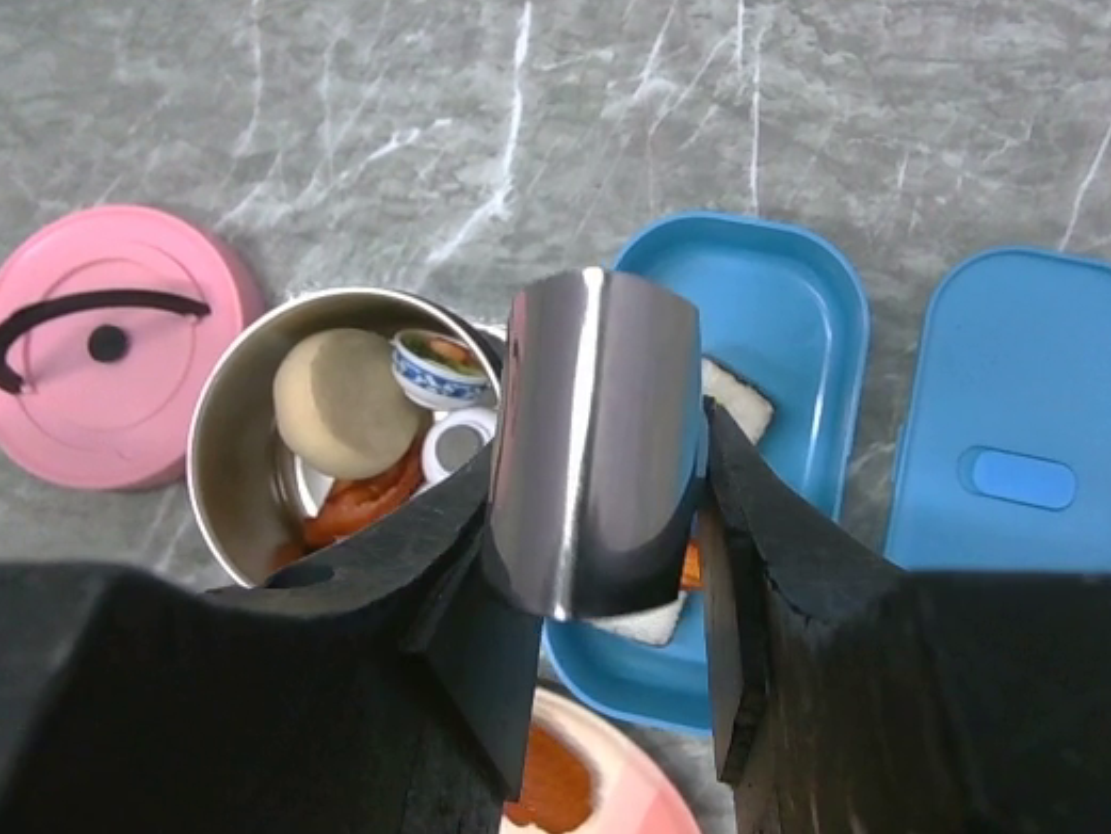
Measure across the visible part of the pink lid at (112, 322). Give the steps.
Actual size: about 12.1 cm
Opposite edges: (39, 476), (165, 213)
Apparent size = sqrt((165 - 39)^2 + (476 - 213)^2) = 292 px
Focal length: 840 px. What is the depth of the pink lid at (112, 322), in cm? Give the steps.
Depth = focal length * actual size / apparent size = 840 * 12.1 / 292 = 34.8 cm
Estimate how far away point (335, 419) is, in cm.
30.6
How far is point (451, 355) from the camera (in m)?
0.323
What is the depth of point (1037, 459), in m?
0.336
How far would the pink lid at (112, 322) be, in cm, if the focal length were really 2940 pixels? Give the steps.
Depth = focal length * actual size / apparent size = 2940 * 12.1 / 292 = 121.8 cm
